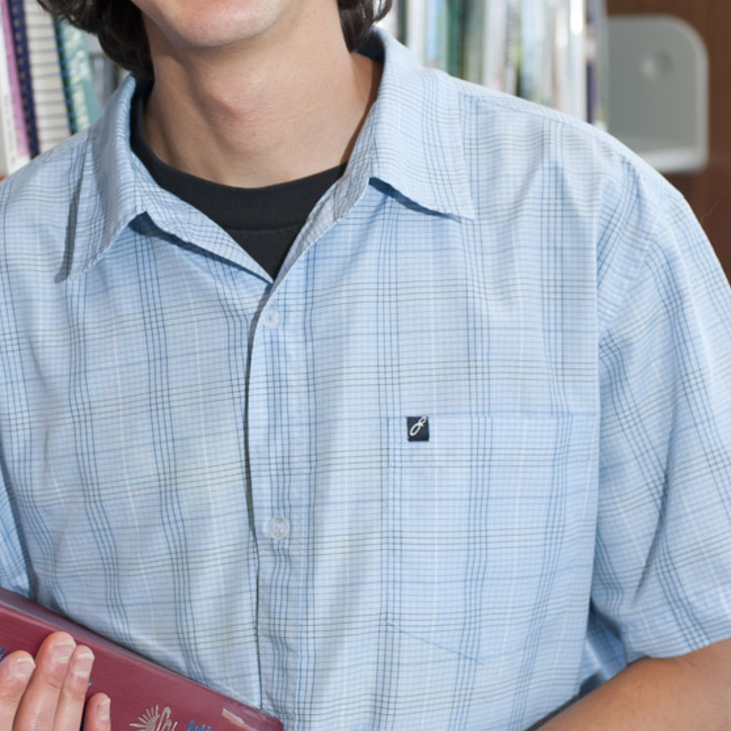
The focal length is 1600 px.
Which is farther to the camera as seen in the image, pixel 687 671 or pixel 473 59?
pixel 473 59

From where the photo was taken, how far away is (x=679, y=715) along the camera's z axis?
1145 mm

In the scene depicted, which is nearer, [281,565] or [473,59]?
[281,565]

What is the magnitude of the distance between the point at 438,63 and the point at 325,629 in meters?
1.07

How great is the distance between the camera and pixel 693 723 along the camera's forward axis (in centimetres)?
115

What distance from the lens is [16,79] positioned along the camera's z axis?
1533 mm

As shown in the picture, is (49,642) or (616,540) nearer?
(49,642)

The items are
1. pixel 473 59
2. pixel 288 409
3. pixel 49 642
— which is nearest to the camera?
pixel 49 642

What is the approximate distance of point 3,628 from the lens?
3.08 feet

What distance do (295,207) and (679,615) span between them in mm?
398

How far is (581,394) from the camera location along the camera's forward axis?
1134mm

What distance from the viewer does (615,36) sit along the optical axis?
2.45 metres

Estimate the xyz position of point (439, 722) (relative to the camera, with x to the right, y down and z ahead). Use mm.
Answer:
(50, 247, 1131)

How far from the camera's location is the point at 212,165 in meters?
1.21

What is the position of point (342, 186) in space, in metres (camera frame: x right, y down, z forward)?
(-0.02, -0.13, 1.15)

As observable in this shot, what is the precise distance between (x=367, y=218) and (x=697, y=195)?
1.44 metres

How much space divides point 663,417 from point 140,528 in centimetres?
38

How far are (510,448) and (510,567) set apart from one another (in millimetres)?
83

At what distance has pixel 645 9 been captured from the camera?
2.52m

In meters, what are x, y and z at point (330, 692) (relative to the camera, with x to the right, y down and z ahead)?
(-0.02, 0.22, 1.11)

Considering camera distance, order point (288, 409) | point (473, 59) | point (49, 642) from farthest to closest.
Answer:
point (473, 59) > point (288, 409) > point (49, 642)

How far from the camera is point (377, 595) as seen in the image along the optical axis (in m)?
1.11

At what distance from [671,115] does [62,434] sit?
4.89 feet
